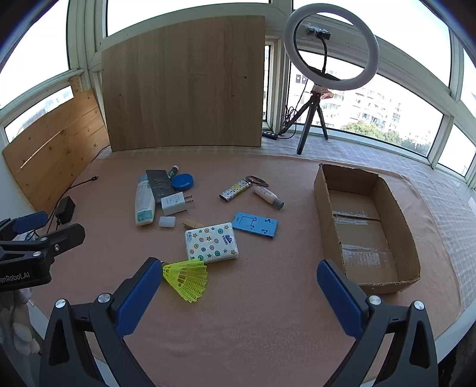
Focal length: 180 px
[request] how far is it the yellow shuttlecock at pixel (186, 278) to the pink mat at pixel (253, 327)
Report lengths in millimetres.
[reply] 121 millimetres.
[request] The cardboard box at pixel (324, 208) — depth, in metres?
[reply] 0.302 metres.
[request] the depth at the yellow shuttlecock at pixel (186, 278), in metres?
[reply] 0.253 metres.
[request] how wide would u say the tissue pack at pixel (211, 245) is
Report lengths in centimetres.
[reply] 7.6 centimetres.
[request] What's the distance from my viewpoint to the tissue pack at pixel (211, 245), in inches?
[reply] 10.4 inches.
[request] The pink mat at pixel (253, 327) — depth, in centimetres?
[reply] 20.7 centimetres.
